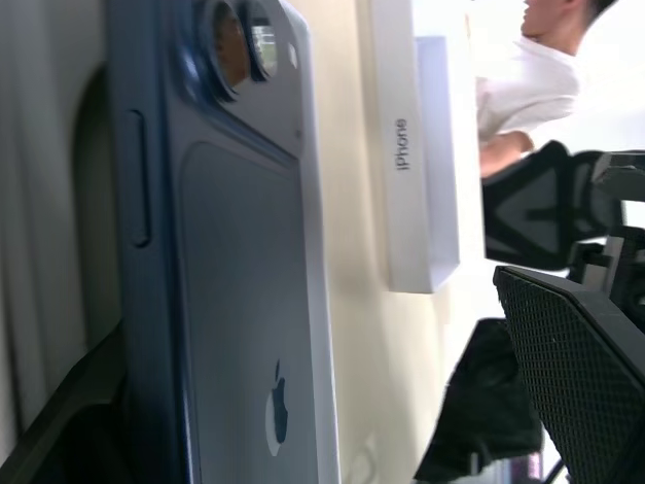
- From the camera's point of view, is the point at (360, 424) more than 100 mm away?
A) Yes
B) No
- A
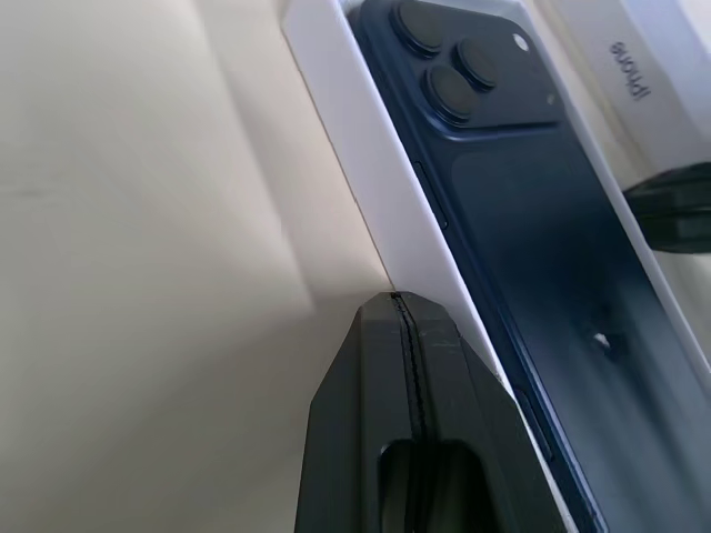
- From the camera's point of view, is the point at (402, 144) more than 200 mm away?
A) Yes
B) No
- B
